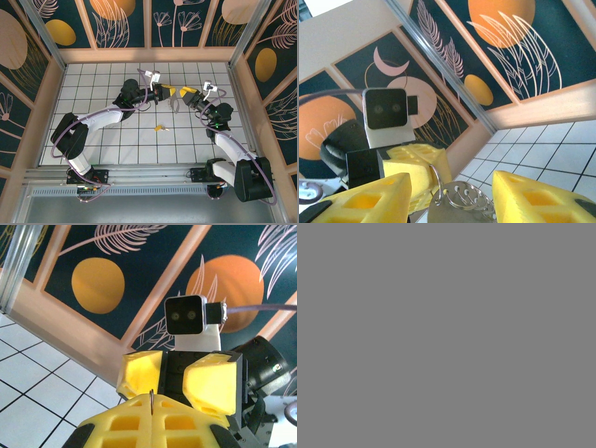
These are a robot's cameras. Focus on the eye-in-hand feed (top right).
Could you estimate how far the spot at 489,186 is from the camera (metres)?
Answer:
0.605
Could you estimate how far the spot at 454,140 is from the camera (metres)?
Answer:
0.916
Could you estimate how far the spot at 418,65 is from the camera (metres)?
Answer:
0.908
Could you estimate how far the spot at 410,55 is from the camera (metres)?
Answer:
0.903
